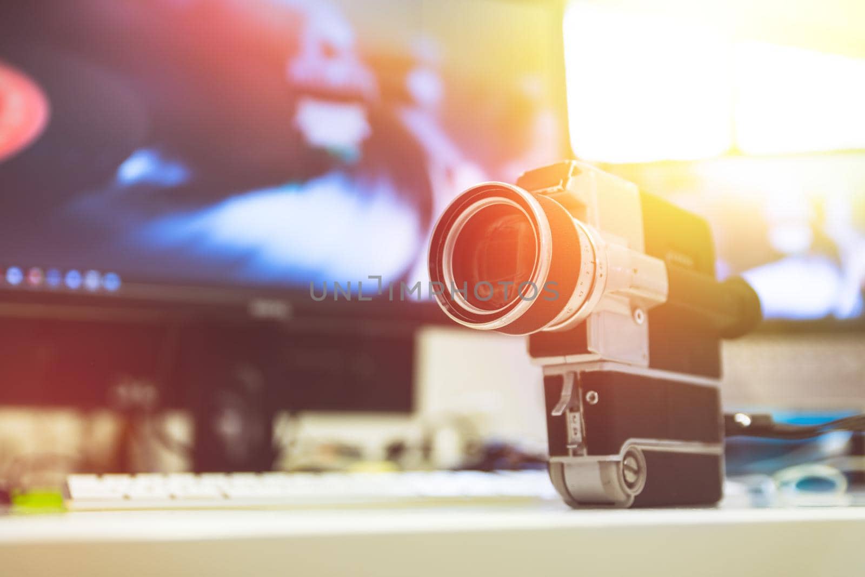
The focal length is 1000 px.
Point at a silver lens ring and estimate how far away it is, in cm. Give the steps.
Position in the image: (540, 254)
Edges: (474, 327), (519, 188)
Apparent size = √((519 − 474)² + (327 − 188)²) = 146 px
Physical size ≈ 6.7 cm
Depth = focal length × physical size / apparent size = 1000 × 6.7 / 146 = 45.9 cm
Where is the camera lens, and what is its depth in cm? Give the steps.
Position in the image: (510, 260)
Edges: (432, 236), (592, 286)
Apparent size = √((592 − 432)² + (286 − 236)²) = 168 px
Physical size ≈ 8.0 cm
Depth = focal length × physical size / apparent size = 1000 × 8.0 / 168 = 47.6 cm
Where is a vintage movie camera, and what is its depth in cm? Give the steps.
Position in the image: (603, 324)
Edges: (510, 184), (714, 501)
Apparent size = √((714 − 510)² + (501 − 184)²) = 377 px
Physical size ≈ 19.1 cm
Depth = focal length × physical size / apparent size = 1000 × 19.1 / 377 = 50.7 cm
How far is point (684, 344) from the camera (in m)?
0.557
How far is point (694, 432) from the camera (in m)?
0.559
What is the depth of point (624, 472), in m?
0.501
